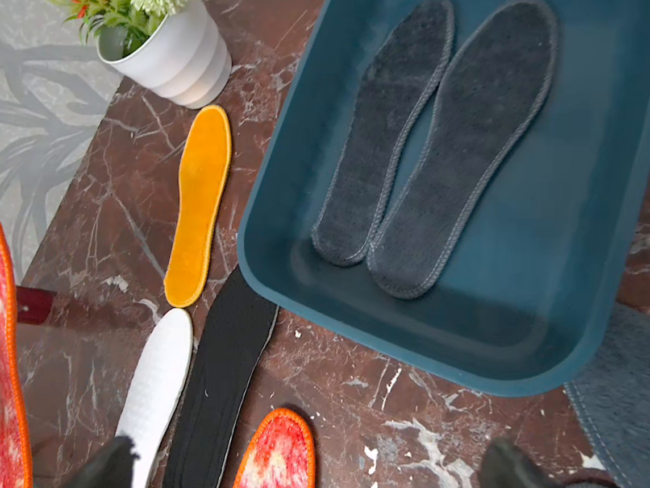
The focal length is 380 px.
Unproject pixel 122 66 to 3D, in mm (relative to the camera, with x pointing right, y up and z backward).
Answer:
(-223, 181, -404)

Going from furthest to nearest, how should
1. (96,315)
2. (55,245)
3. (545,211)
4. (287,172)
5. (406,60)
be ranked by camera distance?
(55,245) > (96,315) > (406,60) > (287,172) > (545,211)

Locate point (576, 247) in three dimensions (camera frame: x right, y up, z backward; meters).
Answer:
(0.167, -0.002, -0.266)

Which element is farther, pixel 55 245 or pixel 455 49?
pixel 55 245

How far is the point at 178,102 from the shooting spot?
0.476 metres

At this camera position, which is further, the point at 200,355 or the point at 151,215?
the point at 151,215

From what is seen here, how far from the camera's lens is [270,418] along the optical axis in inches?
12.94

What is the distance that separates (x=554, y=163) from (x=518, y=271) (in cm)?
8.0

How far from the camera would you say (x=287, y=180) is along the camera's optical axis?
1.116 ft

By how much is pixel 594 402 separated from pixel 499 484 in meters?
0.203

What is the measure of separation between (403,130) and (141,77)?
301mm

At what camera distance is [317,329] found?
1.117ft

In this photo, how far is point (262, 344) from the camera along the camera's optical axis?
1.147 ft

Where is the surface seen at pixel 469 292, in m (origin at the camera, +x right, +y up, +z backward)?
(0.107, -0.033, -0.293)

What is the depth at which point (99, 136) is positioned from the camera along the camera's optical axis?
58.7 cm

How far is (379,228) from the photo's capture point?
32.7 centimetres

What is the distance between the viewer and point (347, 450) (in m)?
0.303

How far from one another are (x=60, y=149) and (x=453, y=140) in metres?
0.646

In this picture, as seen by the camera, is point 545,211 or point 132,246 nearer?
point 545,211

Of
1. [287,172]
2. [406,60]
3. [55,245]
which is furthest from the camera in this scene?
[55,245]

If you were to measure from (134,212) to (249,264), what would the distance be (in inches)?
10.95

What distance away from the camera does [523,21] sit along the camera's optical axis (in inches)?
12.72
